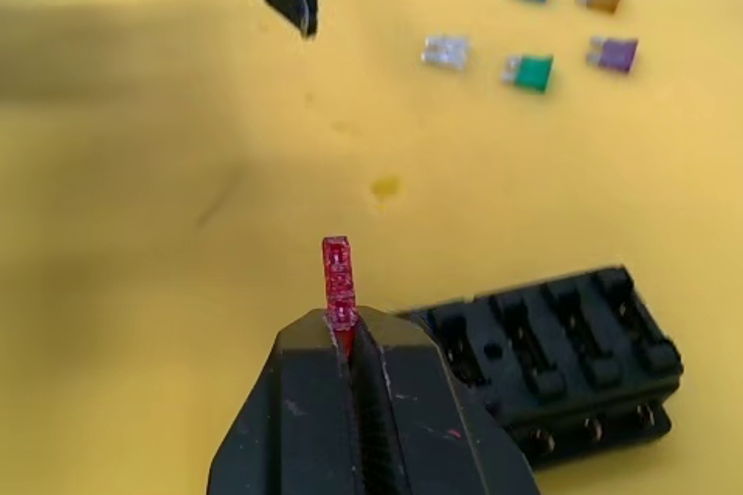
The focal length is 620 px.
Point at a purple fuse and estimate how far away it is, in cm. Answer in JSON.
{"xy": [608, 53], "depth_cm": 24.0}
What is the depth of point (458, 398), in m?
0.071
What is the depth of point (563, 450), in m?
0.156
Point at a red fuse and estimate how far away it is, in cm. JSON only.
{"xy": [340, 294], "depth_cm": 9.9}
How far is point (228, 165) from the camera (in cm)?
22.2
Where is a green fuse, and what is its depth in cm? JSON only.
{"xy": [526, 70], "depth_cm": 23.6}
